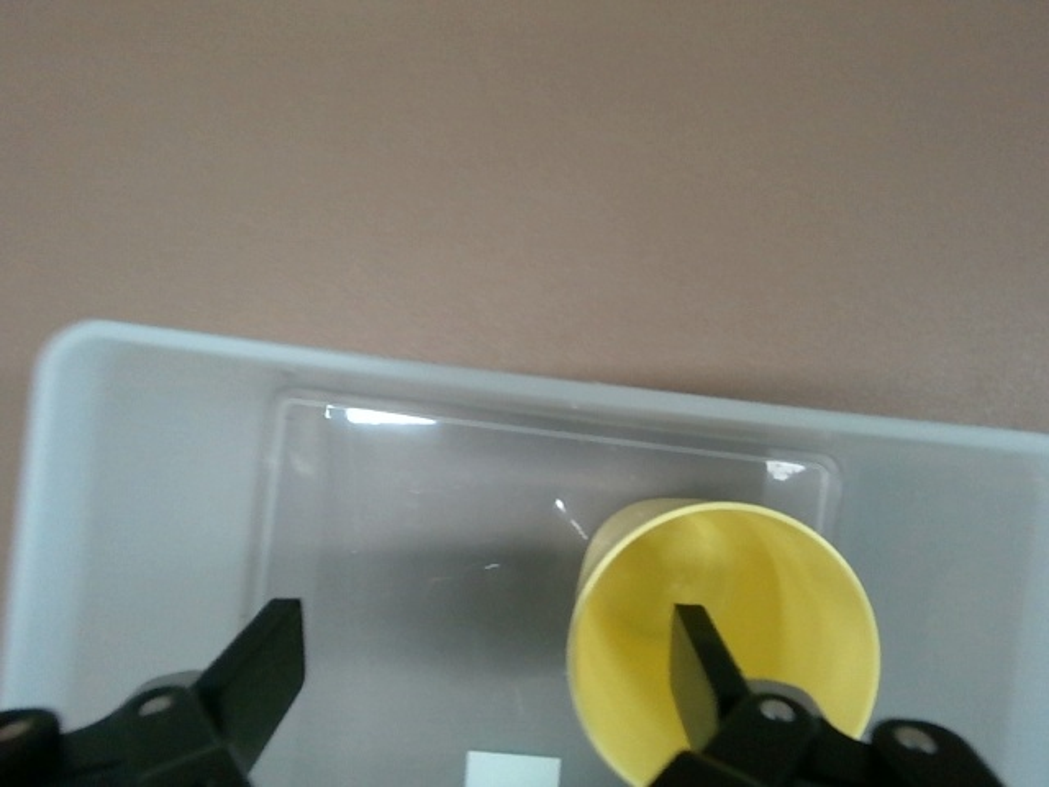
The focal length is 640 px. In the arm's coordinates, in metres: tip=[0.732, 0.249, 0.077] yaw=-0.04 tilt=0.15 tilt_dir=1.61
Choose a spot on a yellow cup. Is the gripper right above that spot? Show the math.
Yellow cup: at (784, 599)
Spot straight below the gripper: (506, 576)
Offset right in the picture ≈ 0.090 m
Offset up in the picture ≈ 0.000 m
Picture right, in the arm's axes = (cos(yaw), sin(yaw)) = (cos(-0.04), sin(-0.04)) = (0.999, -0.040)
Picture up, in the arm's axes = (-sin(yaw), cos(yaw)) = (0.040, 0.999)
Move = offset right × picture right + offset up × picture up = 0.090 × (0.999, -0.040) + 0.000 × (0.040, 0.999) = (0.090, -0.004) m
New position = tip + move = (0.732, 0.249) + (0.090, -0.004) = (0.822, 0.245) m
Length of the move = √(0.090² + (-0.004)²) = 0.090 m
Lined up (within 0.02 m)? 0.090 ≥ 0.02, so no
